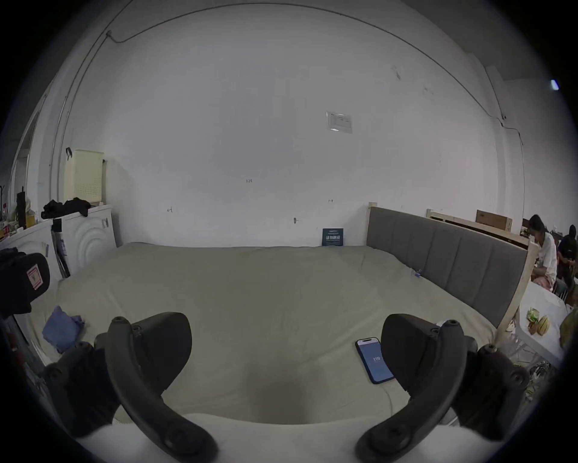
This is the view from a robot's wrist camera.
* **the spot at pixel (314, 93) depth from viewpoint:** 105.6cm
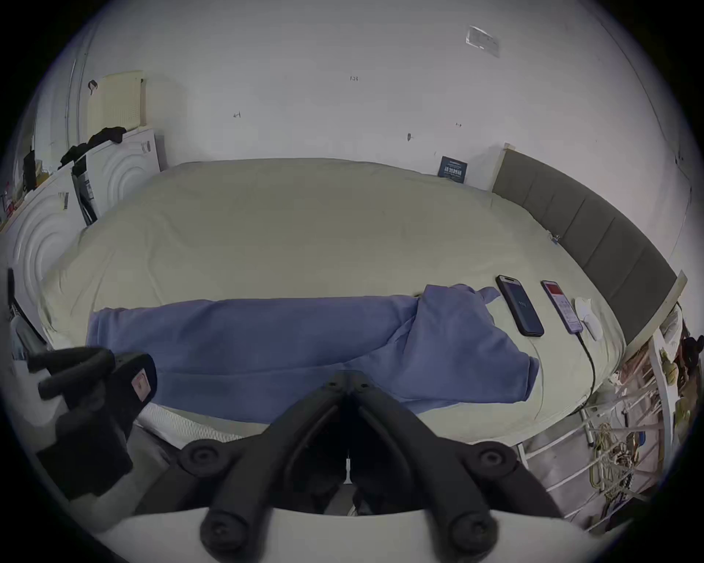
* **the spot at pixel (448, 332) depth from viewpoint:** 20.5cm
